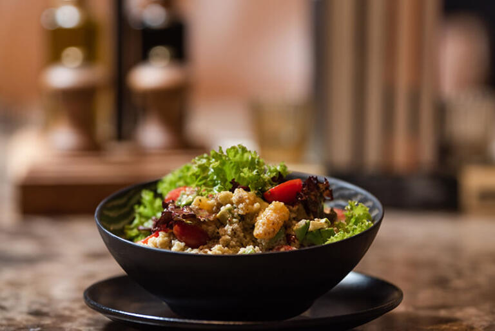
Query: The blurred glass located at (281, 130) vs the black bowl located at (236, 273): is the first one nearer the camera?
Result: Nope
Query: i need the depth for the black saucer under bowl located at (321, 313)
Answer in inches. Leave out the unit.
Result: 29.2
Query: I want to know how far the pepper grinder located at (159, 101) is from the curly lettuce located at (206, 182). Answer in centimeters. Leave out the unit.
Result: 66.7
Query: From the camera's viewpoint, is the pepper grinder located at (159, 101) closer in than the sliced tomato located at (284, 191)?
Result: Nope
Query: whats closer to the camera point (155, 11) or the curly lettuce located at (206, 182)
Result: curly lettuce located at (206, 182)
